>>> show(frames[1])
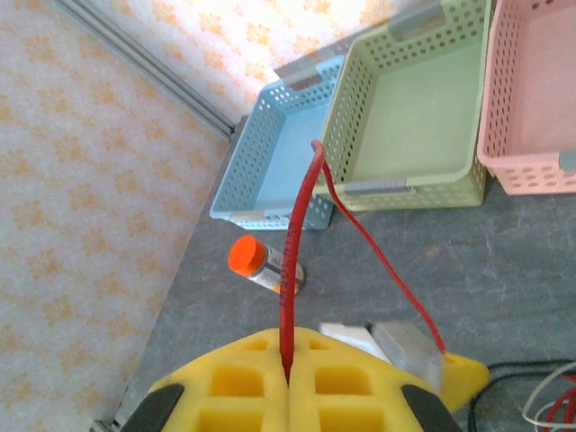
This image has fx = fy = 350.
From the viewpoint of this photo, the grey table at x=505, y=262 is 36cm away.
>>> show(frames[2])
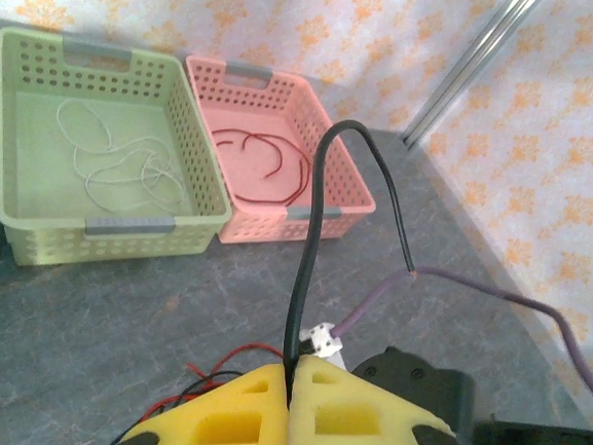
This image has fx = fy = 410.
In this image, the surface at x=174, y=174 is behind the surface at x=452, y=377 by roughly 34cm.
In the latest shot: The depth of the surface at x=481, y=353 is 59cm.
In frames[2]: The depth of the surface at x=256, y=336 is 45cm.
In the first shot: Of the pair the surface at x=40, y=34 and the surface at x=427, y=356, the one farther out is the surface at x=40, y=34.
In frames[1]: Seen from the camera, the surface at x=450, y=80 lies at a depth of 51cm.
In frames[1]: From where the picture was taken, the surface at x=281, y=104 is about 72cm away.
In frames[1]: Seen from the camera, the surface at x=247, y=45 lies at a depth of 68cm.
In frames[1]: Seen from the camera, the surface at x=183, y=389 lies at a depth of 6cm.
